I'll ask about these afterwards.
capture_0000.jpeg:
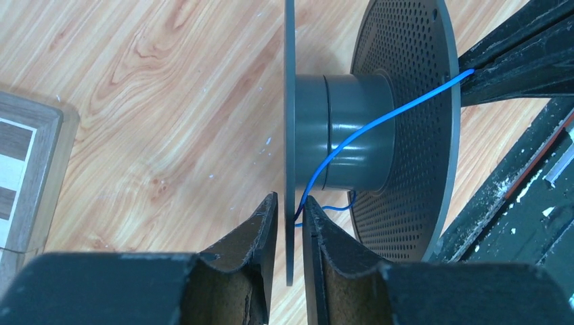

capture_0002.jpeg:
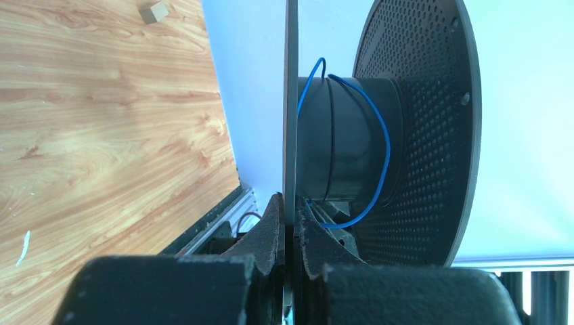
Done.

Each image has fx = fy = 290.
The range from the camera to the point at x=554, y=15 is sixty-four centimetres.
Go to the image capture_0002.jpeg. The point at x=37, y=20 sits thirty-four centimetres from the camera.
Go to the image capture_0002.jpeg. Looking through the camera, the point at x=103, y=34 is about forty-three centimetres away.
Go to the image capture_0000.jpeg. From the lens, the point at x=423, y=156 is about thirteen centimetres away.
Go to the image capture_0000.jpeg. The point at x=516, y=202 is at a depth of thirty-two centimetres.
